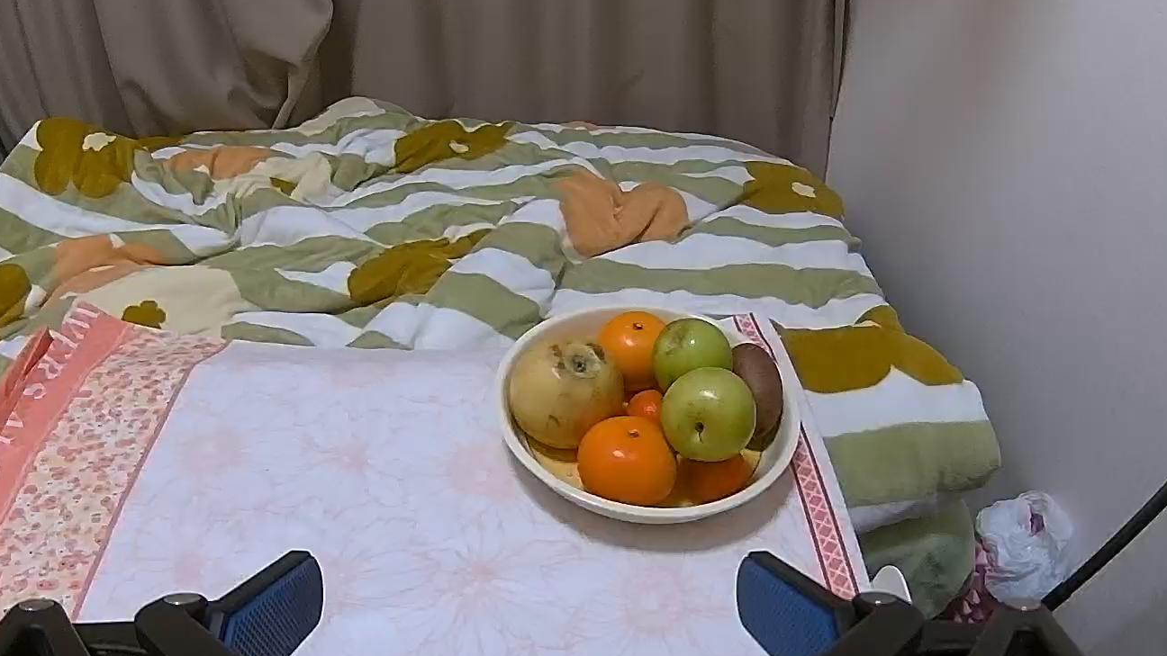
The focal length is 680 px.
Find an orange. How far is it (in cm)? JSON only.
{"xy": [622, 457], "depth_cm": 37.6}
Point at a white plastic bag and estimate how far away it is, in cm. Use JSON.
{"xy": [1027, 534], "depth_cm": 66.9}
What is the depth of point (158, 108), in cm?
129.9
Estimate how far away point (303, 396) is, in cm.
48.1
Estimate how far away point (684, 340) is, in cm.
40.4
